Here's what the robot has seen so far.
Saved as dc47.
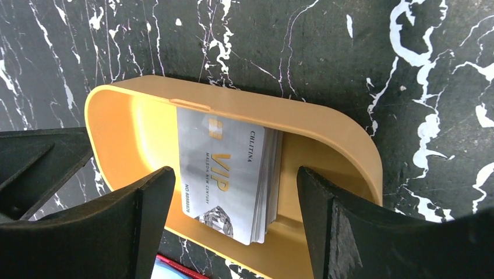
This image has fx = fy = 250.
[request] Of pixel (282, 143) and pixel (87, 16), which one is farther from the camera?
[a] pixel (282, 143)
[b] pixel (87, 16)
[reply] b
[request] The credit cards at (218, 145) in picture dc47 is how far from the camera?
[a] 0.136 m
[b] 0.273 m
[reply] a
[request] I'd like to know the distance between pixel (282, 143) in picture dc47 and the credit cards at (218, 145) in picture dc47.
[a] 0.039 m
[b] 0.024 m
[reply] a
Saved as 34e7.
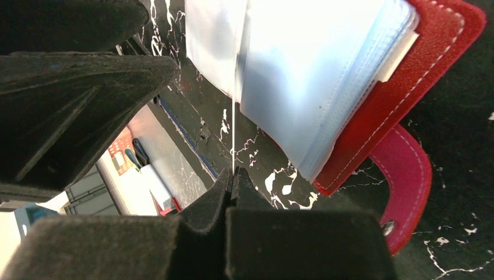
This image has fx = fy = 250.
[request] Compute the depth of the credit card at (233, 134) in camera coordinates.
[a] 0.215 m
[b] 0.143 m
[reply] a
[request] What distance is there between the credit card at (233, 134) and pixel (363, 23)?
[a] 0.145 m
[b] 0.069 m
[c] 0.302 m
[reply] a
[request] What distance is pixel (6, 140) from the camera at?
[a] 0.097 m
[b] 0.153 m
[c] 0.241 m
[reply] a
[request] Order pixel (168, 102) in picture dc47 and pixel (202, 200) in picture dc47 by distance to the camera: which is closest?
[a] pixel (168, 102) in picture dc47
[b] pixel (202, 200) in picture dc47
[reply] a
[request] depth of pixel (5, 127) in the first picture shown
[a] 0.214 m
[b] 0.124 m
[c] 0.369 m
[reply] c
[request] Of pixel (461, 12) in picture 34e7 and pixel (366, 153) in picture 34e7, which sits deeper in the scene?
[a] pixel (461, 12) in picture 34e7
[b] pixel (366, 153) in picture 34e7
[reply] b
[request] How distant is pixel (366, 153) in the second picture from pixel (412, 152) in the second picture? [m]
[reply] 0.019 m
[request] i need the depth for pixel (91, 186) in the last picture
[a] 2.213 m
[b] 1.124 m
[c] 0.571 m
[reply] a
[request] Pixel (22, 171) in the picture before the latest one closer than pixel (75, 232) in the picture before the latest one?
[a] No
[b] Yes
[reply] a
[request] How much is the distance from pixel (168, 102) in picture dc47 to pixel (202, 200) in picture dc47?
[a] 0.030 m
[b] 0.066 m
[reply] b
